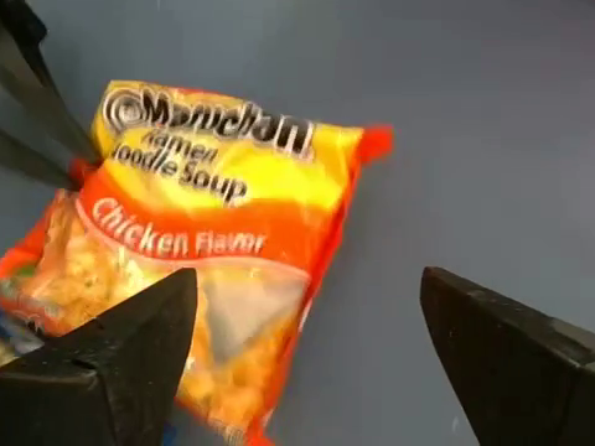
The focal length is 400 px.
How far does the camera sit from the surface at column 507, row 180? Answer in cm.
16.5 centimetres.
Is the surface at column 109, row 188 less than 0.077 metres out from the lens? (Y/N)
N.
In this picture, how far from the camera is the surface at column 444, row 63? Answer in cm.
18.3 centimetres.
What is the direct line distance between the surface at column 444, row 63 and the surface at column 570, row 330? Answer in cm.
14.3 centimetres.
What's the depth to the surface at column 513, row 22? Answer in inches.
7.2 inches.
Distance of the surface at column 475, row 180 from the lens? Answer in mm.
168 millimetres.
